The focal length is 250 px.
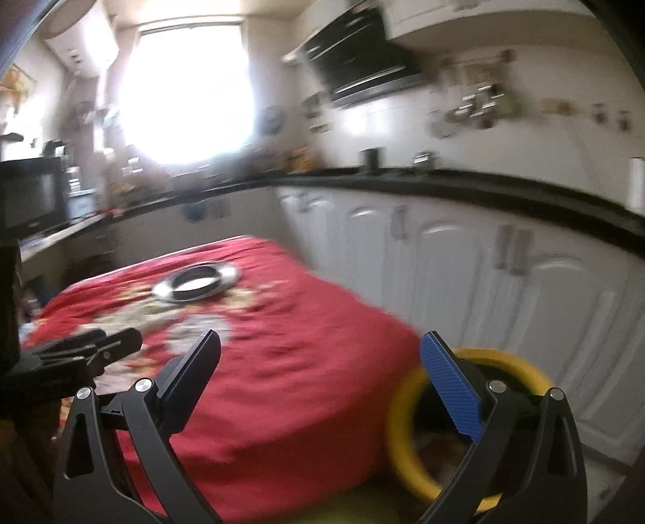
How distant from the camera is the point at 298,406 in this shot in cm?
22.5

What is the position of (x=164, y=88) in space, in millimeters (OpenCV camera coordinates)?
(-1400, -1579, 1447)

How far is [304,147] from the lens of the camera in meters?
2.002

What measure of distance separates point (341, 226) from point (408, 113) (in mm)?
834

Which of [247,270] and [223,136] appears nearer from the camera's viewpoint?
[247,270]

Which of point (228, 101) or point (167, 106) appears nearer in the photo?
point (167, 106)

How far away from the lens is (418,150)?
1.256 metres

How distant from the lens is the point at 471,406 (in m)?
0.062

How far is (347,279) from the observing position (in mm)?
1270

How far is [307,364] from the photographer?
0.940 feet

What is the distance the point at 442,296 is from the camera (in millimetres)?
777

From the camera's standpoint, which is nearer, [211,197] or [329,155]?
[211,197]

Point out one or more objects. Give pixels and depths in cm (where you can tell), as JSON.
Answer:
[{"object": "red cloth", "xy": [282, 363], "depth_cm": 28.9}, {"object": "metal dish", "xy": [196, 282]}, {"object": "dark counter", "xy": [444, 181], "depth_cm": 66.5}]

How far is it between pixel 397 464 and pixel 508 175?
121.2 centimetres

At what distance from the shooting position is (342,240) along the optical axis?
1.213m

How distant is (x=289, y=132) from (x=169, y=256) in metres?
1.943

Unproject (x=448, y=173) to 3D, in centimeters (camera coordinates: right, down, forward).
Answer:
(68.0, -49.0, 112.7)

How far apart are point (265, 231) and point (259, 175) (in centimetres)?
62.0
